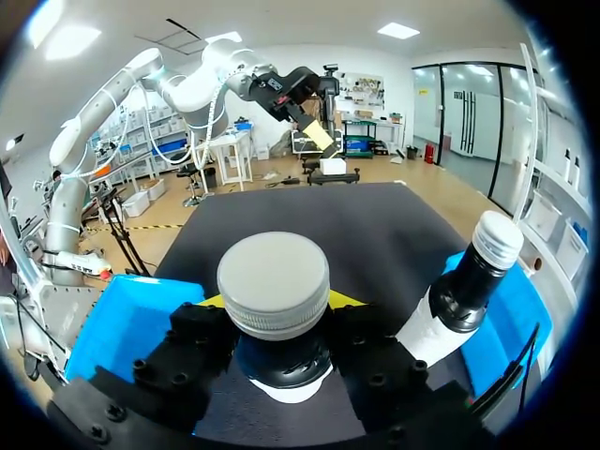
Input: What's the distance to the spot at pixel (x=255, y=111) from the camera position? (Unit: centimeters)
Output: 357.9 centimeters.
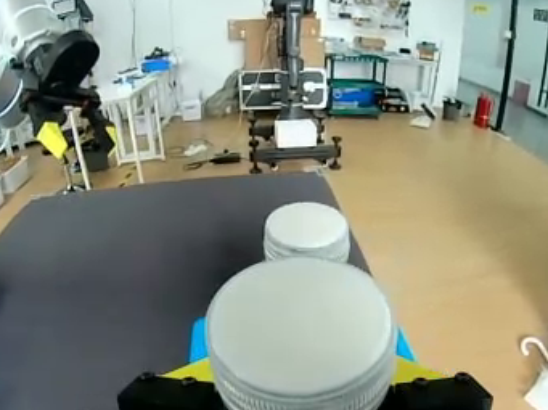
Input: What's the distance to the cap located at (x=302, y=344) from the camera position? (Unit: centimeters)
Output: 6.9 centimeters.
